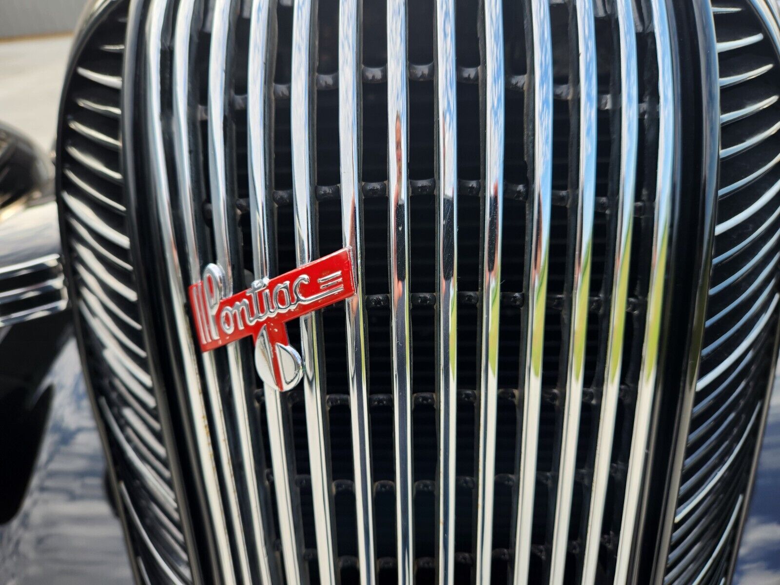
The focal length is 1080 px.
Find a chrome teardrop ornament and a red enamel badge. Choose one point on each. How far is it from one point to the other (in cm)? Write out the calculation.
Chrome teardrop ornament: at (282, 360), depth ≈ 68.9 cm
Red enamel badge: at (269, 312), depth ≈ 67.9 cm
Difference in the image plane ≈ 3.1 cm
Depth difference = 68.9 - 67.9 = 1.0 cm
Straight-line distance = sqrt(difference in the image plane^2 + depth difference^2) = sqrt(3.1^2 + 1.0^2) = 3.3 cm
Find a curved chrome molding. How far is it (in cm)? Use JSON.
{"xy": [94, 221], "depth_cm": 75.3}
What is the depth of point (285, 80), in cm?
67.2
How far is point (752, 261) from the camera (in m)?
0.730
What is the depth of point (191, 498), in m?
0.744
